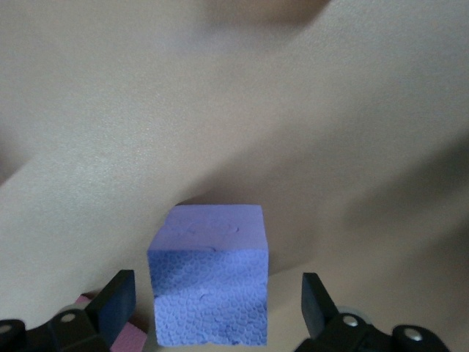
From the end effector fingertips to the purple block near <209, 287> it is 1.0 inches.
